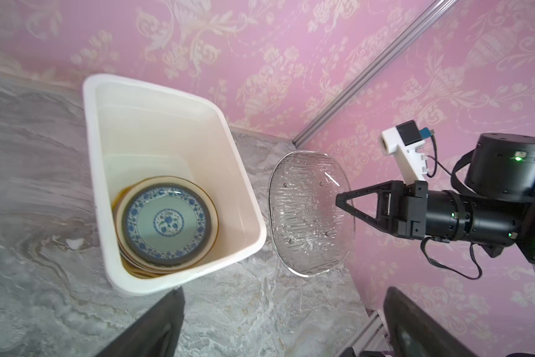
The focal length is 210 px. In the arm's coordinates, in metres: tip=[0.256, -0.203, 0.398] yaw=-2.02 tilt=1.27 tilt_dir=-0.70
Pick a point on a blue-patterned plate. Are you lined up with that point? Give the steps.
Blue-patterned plate: at (167, 215)
Spot straight below the gripper: (123, 352)
Offset right in the picture ≈ -0.020 m (as if seen from straight overhead; perspective puts the point's pixel right of the landing spot)
Offset up in the picture ≈ 0.196 m
Picture right, in the arm's axes = (cos(yaw), sin(yaw)) = (cos(-2.02), sin(-2.02)) = (-0.434, -0.901)
Picture up, in the arm's axes = (-sin(yaw), cos(yaw)) = (0.901, -0.434)
Move = offset right × picture right + offset up × picture up = -0.020 × (-0.434, -0.901) + 0.196 × (0.901, -0.434) = (0.185, -0.067) m
New position = tip + move = (0.256, -0.203) + (0.185, -0.067) = (0.441, -0.270) m
Length of the move = √(0.185² + (-0.067)²) = 0.197 m
Lined up (within 0.02 m)? 0.197 ≥ 0.02, so no
